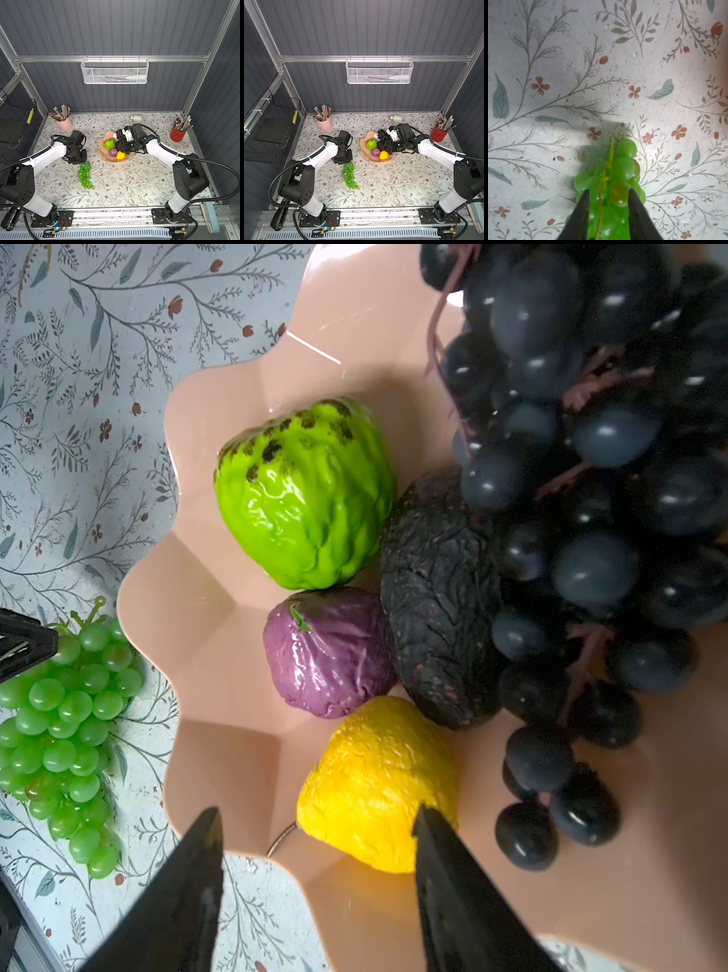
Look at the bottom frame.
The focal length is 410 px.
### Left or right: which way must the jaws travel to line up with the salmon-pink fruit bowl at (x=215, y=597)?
left

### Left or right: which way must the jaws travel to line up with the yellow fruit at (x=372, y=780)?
right

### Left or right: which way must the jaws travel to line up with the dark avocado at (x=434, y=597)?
right

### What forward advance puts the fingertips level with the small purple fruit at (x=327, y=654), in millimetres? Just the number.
68

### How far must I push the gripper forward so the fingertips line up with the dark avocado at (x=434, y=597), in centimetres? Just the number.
6.2

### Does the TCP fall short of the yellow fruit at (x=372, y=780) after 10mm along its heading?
yes

